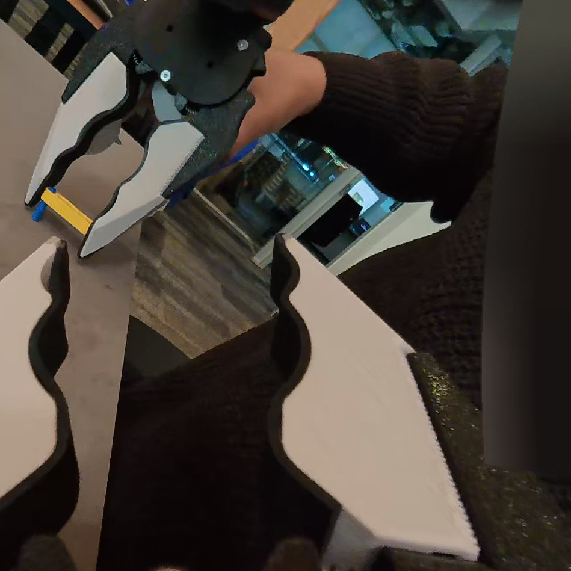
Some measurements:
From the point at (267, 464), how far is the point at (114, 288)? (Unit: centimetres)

16.4 centimetres

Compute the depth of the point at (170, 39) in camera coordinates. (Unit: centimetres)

25.6 centimetres

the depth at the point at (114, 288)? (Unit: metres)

0.301 metres

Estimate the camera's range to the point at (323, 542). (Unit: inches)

2.8 inches

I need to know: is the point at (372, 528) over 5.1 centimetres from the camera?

Yes

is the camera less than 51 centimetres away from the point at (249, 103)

Yes

